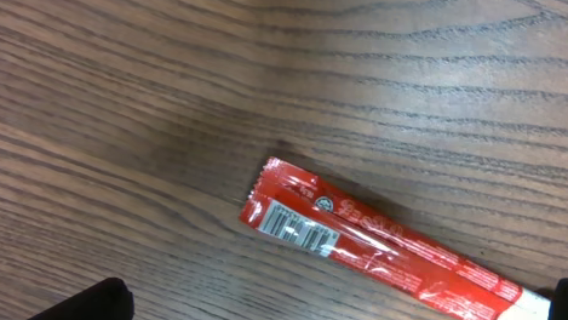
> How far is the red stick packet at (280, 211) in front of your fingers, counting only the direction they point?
The red stick packet at (280, 211): 7.1 centimetres.
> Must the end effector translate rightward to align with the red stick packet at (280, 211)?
nope
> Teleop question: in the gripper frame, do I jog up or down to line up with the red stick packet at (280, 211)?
Go down.
